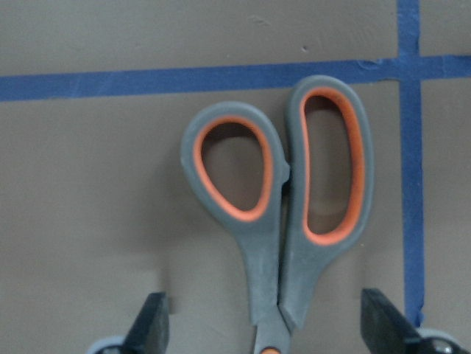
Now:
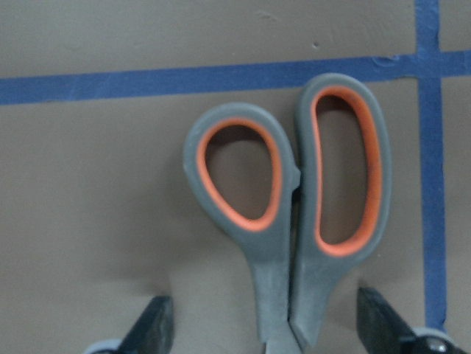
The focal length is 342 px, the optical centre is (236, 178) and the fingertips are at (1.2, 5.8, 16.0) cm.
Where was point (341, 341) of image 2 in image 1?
[327, 324]
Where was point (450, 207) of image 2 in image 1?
[428, 200]
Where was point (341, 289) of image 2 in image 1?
[326, 275]
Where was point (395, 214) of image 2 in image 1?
[377, 207]
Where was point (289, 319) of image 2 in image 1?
[279, 303]
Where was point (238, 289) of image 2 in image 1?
[231, 275]
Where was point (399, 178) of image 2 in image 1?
[381, 173]
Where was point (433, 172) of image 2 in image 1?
[413, 168]
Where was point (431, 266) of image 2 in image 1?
[410, 255]
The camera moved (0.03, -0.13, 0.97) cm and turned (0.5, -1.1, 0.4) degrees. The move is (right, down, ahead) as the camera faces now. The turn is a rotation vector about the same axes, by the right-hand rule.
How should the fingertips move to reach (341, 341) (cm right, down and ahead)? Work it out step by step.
Same point in image 1: (327, 324)
Lens distortion: small, but there's too little parallax to triangulate reliably
Depth by eye: about 14.6 cm
Right of the camera = (x - centre x) * depth / focal length = (341 - 236) * 14.6 / 342 = 4.5 cm
Down from the camera = (y - centre y) * depth / focal length = (341 - 178) * 14.6 / 342 = 7.0 cm
Offset = (right, down, depth) - fingertips = (4.5, 7.0, 14.6) - (1.2, 5.8, 16.0) = (3.3, 1.2, -1.4) cm
Between the fingers? maybe
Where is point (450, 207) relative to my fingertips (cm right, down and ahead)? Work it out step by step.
Same point in image 1: (428, 200)
Lens distortion: small
Without the rotation = (428, 200) rotated by (-0.5, 1.1, -0.4) degrees = (437, 202)
Parallax in x = 437 - 450 = -13 px
Pixels from centre = 437 - 236 = 201 px
Depth = (focal length * move right - pixels from centre * move ahead) / parallax = (342 * 0.03 - 201 * 0.97) / (-13) = (10.26 - 194.97) / (-13) = -184.71 / (-13) = 14.2 cm
Right of the camera = (x - centre x) * depth / focal length = (450 - 236) * 14.2 / 342 = 8.9 cm
Down from the camera = (y - centre y) * depth / focal length = (207 - 178) * 14.2 / 342 = 1.2 cm
Offset = (right, down, depth) - fingertips = (8.9, 1.2, 14.2) - (1.2, 5.8, 16.0) = (7.7, -4.6, -1.8) cm
Between the fingers? no
